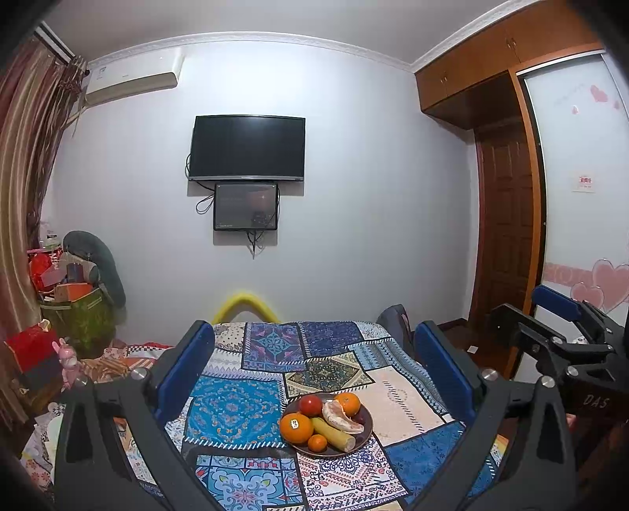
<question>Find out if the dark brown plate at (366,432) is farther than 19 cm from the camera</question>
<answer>yes</answer>
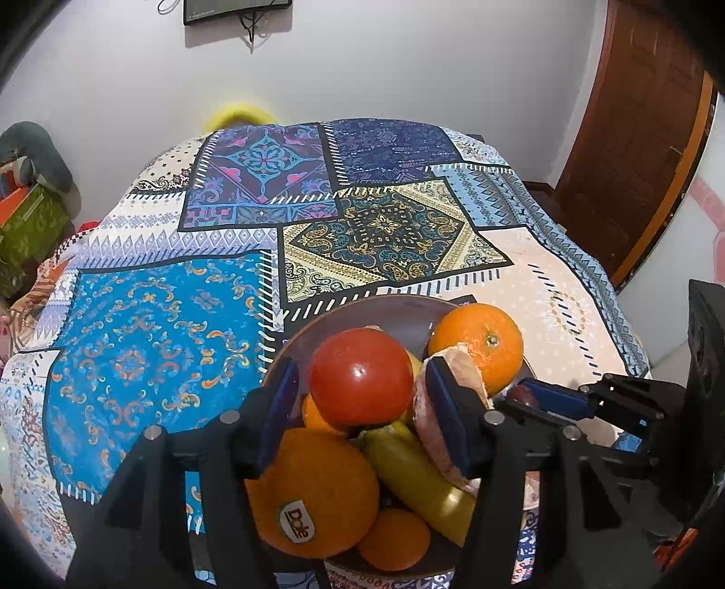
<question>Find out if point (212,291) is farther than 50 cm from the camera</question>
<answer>no</answer>
